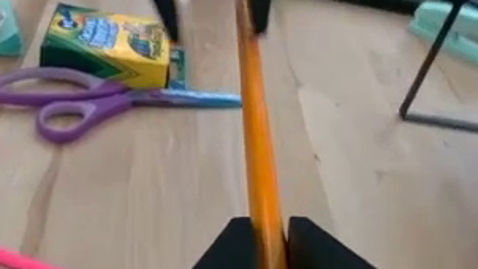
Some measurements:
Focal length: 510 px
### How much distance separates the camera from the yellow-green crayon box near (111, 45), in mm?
About 401 millimetres.

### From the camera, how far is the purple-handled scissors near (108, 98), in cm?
About 38.1 centimetres.

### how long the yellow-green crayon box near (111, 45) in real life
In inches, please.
About 4.8 inches.

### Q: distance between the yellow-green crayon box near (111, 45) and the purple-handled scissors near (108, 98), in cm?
About 4.8 centimetres.

